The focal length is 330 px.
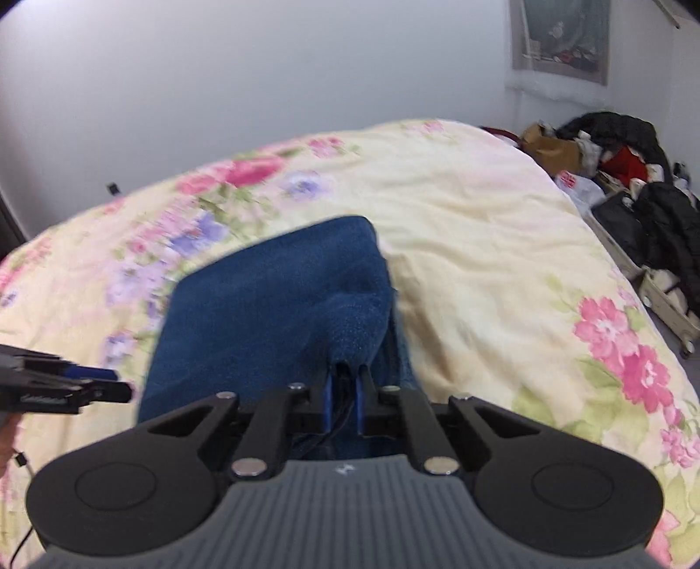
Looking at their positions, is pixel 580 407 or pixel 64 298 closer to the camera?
pixel 580 407

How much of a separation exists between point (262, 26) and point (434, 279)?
167.1 cm

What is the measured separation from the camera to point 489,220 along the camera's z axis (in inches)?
16.01

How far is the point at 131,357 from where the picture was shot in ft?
1.154

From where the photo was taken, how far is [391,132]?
2.050 feet

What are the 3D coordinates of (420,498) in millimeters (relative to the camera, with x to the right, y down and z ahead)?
(12, 35, 47)

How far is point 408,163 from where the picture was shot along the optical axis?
0.514 m

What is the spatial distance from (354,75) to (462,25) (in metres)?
0.681

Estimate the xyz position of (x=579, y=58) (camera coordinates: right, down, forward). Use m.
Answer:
(1.465, -1.494, 1.259)

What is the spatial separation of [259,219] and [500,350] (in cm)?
38.6

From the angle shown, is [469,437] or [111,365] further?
[111,365]

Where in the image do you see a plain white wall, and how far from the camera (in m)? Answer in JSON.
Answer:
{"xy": [219, 88], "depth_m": 1.423}

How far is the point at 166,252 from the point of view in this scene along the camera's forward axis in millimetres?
485

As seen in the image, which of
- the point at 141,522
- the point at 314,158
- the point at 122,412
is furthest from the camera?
the point at 314,158

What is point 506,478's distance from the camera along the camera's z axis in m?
0.050

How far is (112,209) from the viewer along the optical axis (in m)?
0.690

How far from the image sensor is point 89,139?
146.8 centimetres

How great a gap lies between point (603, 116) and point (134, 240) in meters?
2.259
